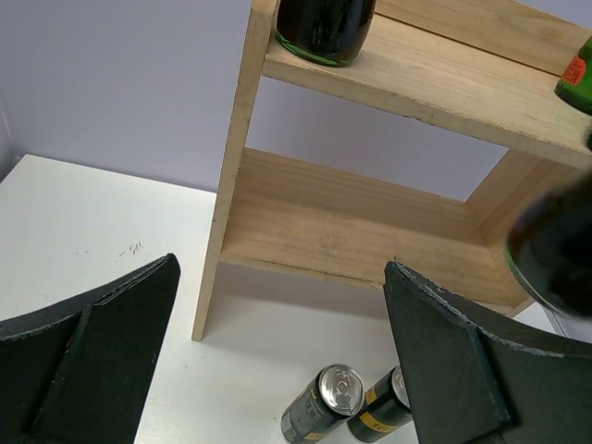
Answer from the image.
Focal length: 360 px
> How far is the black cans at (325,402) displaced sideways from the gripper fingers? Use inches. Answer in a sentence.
I need to move sideways to line up with the black cans at (325,402), and the move is 1.5 inches right.
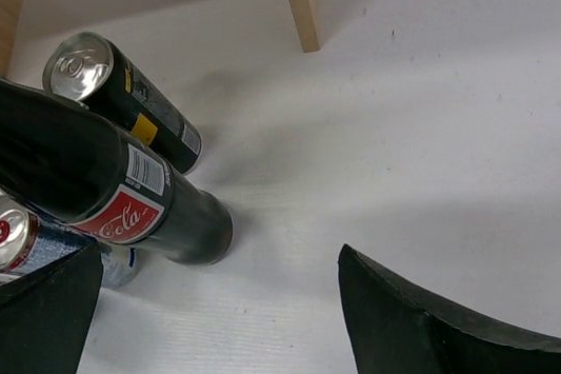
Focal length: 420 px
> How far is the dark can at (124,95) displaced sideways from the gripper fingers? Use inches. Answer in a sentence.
I need to move sideways to line up with the dark can at (124,95), and the move is 2.7 inches left.
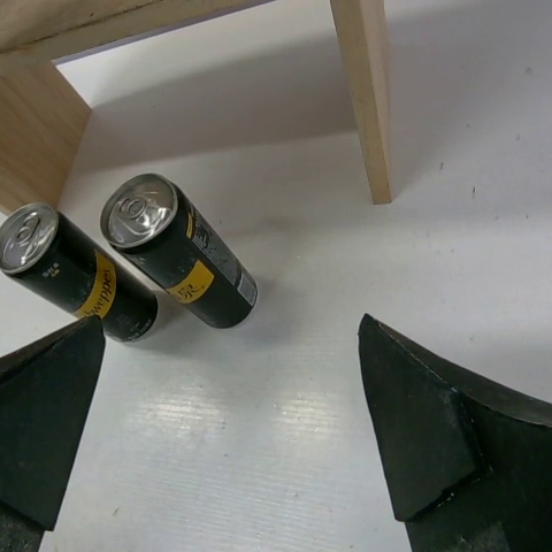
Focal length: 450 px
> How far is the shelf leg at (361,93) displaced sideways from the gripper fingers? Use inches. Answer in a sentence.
I need to move sideways to line up with the shelf leg at (361,93), and the move is 3.0 inches right.
